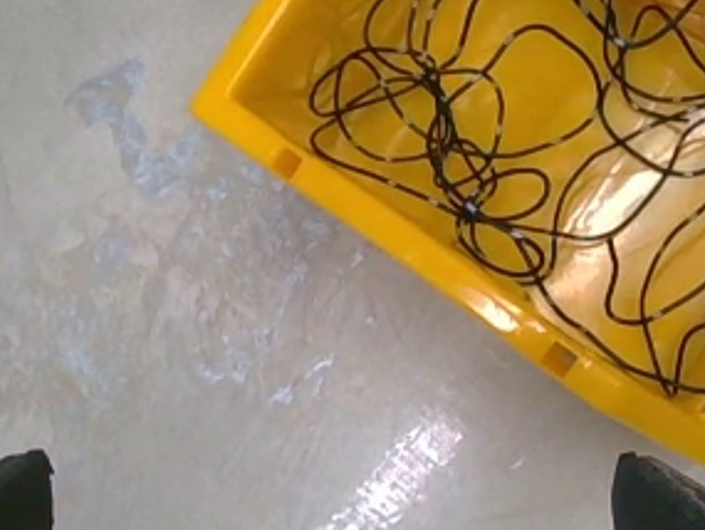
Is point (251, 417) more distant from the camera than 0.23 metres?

Yes

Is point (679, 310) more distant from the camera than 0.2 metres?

Yes

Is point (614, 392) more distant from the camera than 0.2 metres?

Yes

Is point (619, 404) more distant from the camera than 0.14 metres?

Yes

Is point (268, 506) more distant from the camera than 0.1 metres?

Yes

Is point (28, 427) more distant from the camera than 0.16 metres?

Yes

